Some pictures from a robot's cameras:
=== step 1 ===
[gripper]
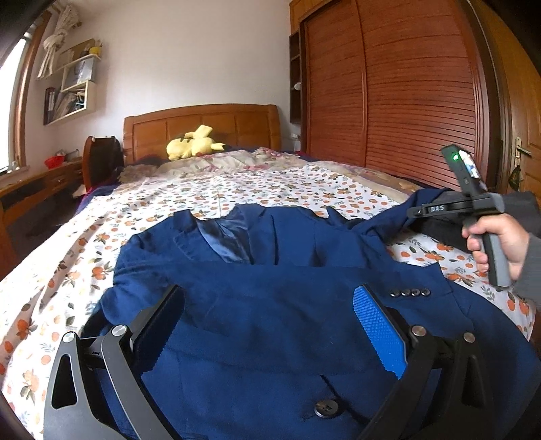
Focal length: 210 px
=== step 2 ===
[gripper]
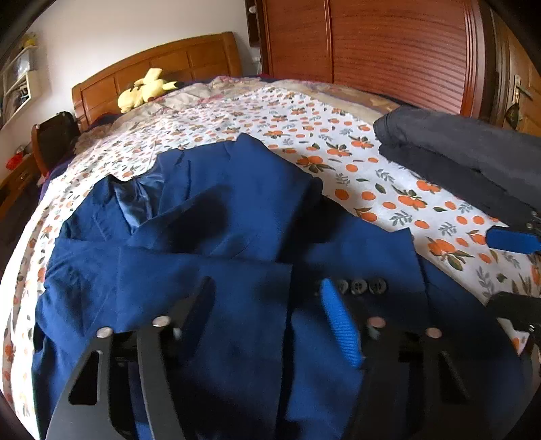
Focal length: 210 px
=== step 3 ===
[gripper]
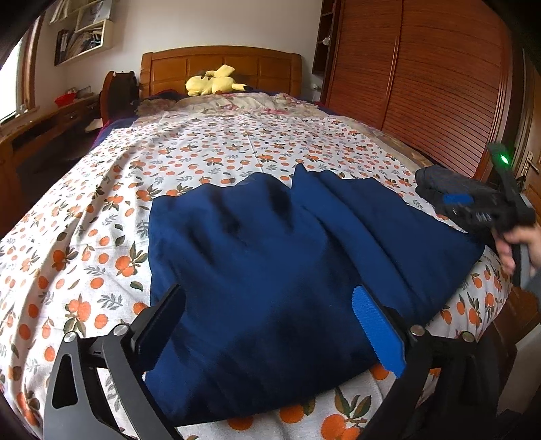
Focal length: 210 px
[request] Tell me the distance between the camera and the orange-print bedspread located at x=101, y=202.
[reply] About 0.314 m
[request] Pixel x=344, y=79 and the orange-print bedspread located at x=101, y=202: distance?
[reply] About 1.710 m
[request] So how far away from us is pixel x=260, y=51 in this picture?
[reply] About 1.402 m
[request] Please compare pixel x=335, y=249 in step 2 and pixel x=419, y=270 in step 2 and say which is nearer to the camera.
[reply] Pixel x=419, y=270 in step 2
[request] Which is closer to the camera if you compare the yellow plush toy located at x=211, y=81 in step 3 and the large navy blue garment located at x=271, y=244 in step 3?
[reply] The large navy blue garment
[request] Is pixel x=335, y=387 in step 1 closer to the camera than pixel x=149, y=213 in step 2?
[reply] Yes
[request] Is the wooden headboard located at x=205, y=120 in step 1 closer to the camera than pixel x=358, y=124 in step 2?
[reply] No
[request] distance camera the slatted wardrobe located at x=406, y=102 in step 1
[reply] About 0.710 m
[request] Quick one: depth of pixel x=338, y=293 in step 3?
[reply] About 0.192 m
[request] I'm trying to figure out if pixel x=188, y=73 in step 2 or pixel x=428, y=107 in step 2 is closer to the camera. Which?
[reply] Pixel x=428, y=107 in step 2
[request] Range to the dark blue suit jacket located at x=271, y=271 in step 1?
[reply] About 0.285 m
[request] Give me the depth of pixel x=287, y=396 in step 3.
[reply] About 0.125 m
